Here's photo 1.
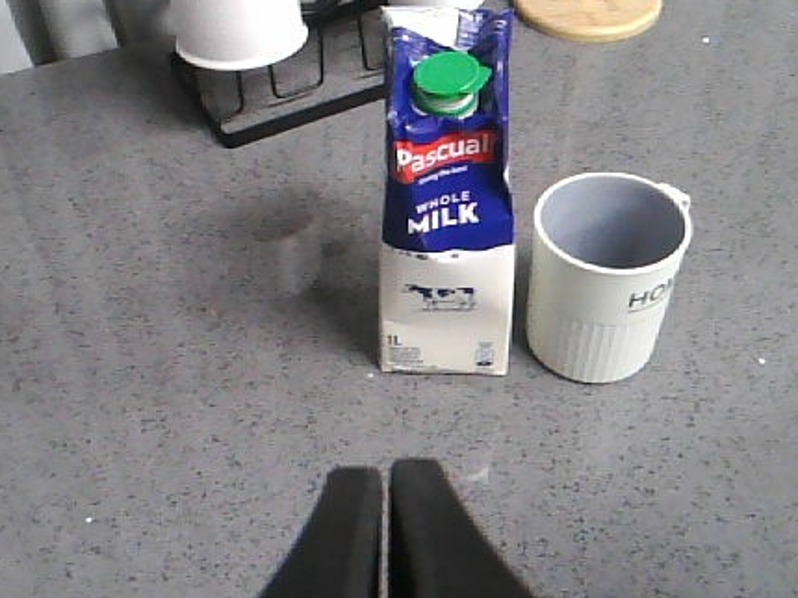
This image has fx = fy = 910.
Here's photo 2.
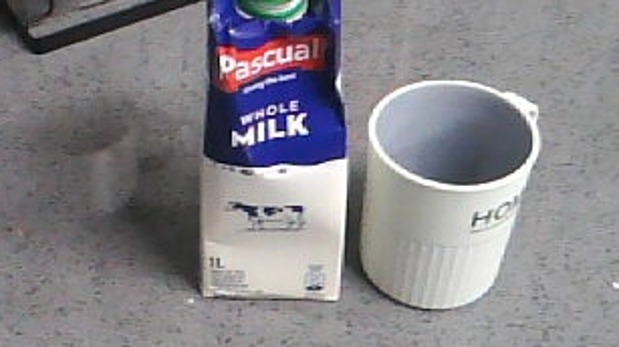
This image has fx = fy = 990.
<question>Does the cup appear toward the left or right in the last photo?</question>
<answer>Right.</answer>
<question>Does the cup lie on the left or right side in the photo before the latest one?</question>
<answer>Right.</answer>
